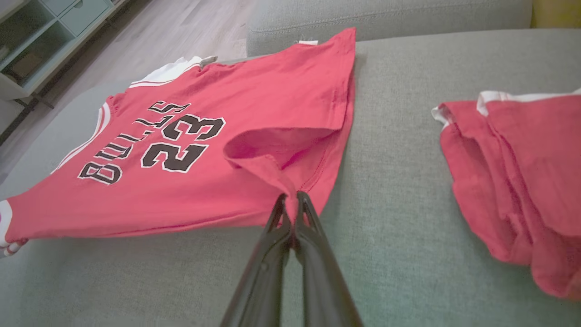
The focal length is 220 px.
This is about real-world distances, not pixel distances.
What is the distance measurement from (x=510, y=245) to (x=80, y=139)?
0.568 metres

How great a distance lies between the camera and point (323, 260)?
6.8 centimetres

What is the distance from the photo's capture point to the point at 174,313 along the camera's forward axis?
0.630 feet

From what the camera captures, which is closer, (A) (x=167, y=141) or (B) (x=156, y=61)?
(A) (x=167, y=141)

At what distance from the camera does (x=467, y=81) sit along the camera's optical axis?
222 millimetres

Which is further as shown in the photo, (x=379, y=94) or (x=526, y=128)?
(x=379, y=94)

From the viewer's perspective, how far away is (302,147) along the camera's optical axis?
8.29 inches

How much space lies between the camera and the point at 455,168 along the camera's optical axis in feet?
0.578

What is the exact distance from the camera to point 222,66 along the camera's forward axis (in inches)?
13.23

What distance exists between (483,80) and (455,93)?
3.6 centimetres

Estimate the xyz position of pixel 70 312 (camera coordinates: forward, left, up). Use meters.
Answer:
(0.228, 0.239, -0.142)

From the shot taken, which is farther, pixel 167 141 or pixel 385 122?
pixel 167 141

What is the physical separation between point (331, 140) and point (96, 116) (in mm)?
454

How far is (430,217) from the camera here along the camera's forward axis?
168 mm

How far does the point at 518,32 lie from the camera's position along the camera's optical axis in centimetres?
26.0

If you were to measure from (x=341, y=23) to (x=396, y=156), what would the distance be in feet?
1.171

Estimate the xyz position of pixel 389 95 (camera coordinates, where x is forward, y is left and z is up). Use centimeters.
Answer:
(23.5, -10.5, 9.1)
